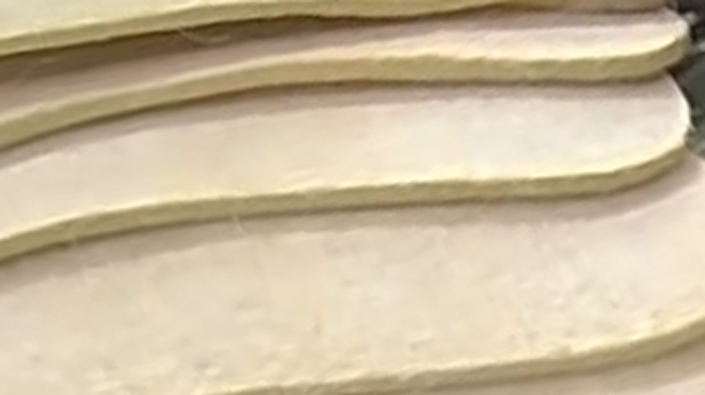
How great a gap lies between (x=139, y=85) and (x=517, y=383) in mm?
102

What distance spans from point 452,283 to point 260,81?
64 millimetres

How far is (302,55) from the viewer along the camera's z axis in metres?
0.334

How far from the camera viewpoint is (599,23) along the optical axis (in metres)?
0.349

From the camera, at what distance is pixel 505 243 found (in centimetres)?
30.8

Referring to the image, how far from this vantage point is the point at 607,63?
1.101 ft

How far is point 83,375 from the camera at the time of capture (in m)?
0.289

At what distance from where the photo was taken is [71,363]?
11.47 inches

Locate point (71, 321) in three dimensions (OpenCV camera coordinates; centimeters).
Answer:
(-5.3, 2.3, 29.7)

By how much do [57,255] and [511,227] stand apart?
9.0 cm

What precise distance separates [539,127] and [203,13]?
0.075 m

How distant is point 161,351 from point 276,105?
6.4cm

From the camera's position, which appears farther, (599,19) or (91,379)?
(599,19)

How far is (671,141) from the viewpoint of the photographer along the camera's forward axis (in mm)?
325

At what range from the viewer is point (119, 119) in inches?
12.88

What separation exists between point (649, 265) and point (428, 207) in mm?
45

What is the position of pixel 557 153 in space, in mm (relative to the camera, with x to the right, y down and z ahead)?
(42, -9, 315)

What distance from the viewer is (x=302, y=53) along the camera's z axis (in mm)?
334

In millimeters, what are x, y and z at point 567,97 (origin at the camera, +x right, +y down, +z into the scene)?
(46, -21, 330)

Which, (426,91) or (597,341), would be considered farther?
(426,91)
